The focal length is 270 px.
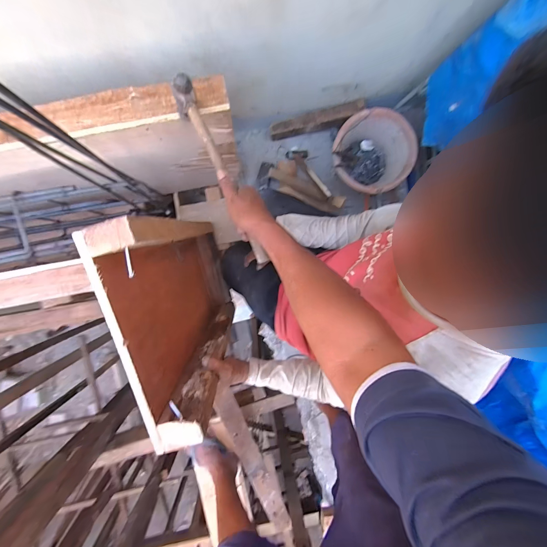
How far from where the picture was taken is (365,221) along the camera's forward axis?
2.236 feet

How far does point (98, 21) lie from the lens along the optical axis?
488 mm

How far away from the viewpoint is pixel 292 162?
932 millimetres

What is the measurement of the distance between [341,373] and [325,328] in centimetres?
5.2

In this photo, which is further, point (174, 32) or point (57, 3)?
point (174, 32)

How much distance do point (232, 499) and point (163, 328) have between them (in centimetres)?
68.7

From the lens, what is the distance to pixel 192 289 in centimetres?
69.5

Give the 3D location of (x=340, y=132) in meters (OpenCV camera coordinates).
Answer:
(0.213, -0.449, 0.857)

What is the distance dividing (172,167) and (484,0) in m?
0.811

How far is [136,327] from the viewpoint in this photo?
1.272 feet

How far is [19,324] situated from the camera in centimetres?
91.9

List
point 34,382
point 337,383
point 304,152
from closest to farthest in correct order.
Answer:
1. point 337,383
2. point 304,152
3. point 34,382

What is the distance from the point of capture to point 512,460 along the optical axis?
181 mm

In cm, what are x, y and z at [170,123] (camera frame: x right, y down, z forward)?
(-20.0, -29.1, 52.5)

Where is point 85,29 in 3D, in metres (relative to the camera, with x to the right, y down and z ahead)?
(-0.347, -0.451, 0.500)

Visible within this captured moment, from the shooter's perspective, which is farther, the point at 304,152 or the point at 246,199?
the point at 304,152

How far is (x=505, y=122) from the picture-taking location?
28.6 centimetres

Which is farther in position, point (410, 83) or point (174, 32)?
point (410, 83)

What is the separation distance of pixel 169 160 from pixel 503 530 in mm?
777

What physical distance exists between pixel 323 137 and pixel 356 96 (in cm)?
15.6

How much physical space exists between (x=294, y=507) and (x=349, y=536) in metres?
0.632

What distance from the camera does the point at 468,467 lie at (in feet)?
0.593

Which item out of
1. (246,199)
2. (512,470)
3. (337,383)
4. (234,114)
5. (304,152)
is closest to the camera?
(512,470)
